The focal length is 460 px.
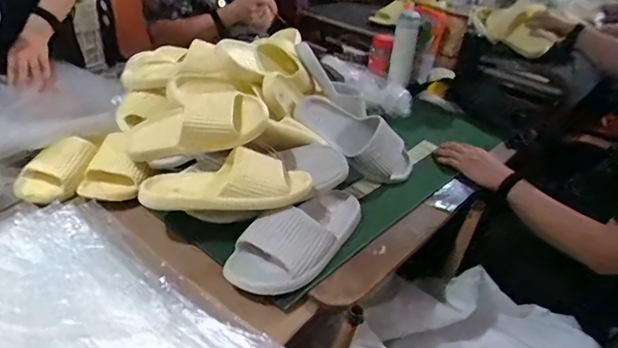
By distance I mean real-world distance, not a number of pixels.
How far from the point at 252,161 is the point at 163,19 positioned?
1183 millimetres

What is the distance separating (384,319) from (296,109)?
1.437ft

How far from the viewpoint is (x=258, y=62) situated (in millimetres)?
927

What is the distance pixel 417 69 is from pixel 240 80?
0.778 m

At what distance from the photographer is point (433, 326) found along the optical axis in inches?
36.00

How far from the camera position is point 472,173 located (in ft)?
3.605

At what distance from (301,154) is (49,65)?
0.667 metres

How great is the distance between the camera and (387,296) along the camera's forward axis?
2.838 ft

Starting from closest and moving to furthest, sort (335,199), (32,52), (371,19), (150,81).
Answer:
(335,199) → (150,81) → (32,52) → (371,19)

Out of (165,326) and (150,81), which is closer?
(165,326)

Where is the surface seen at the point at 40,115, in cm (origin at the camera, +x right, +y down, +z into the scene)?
(-61.6, -13.3, 106.6)

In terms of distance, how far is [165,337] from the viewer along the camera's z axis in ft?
1.723

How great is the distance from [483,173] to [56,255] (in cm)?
88.7

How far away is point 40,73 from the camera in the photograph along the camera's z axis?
3.539ft

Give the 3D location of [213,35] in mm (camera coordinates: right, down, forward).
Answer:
(-333, -482, 1614)

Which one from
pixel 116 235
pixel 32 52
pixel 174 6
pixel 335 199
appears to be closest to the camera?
pixel 116 235

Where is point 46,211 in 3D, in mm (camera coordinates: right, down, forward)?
(-367, 52, 650)

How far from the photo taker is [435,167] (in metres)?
1.089

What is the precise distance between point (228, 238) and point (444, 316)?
458 mm

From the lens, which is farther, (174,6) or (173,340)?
(174,6)

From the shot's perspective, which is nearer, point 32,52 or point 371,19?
point 32,52

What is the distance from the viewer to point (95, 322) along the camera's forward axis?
1.764ft

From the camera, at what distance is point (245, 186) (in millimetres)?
694
